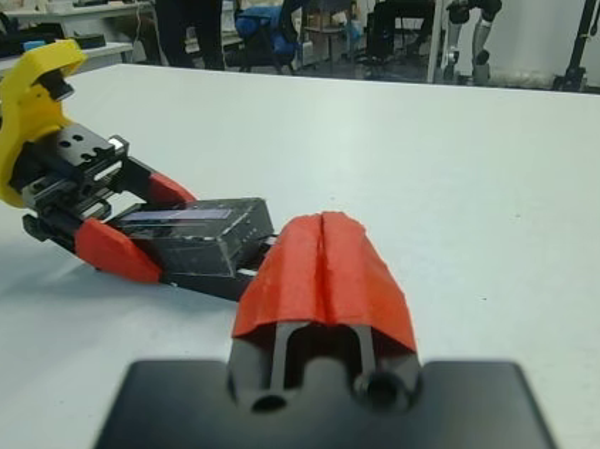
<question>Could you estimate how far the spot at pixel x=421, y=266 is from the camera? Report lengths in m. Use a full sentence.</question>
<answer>The spot at pixel x=421, y=266 has a depth from the camera of 0.276 m.</answer>
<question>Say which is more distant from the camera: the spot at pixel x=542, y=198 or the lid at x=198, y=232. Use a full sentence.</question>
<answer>From the camera's viewpoint, the farther of the spot at pixel x=542, y=198 and the lid at x=198, y=232 is the spot at pixel x=542, y=198.</answer>
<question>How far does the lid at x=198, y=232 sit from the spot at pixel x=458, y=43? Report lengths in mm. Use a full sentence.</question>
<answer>A string stretched from the spot at pixel x=458, y=43 to the lid at x=198, y=232 would measure 2952 mm.</answer>
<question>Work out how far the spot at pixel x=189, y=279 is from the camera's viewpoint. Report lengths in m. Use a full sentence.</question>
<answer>The spot at pixel x=189, y=279 is at a depth of 0.261 m.</answer>
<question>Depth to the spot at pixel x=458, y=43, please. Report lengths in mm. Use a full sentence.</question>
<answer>Measured from the camera, the spot at pixel x=458, y=43 is 2751 mm away.</answer>
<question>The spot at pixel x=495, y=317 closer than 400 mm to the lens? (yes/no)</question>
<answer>Yes.</answer>
